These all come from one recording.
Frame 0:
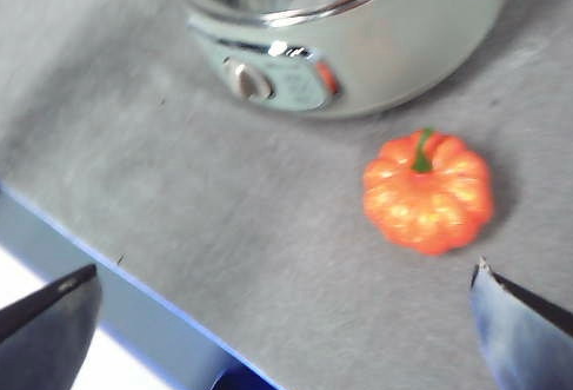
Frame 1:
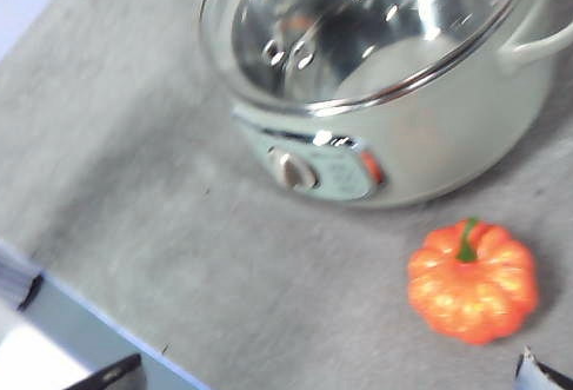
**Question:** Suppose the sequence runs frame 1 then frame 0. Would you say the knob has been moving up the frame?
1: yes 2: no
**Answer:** 1

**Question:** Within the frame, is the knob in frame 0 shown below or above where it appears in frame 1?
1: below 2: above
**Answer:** 2

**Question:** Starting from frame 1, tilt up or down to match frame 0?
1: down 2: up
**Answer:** 1

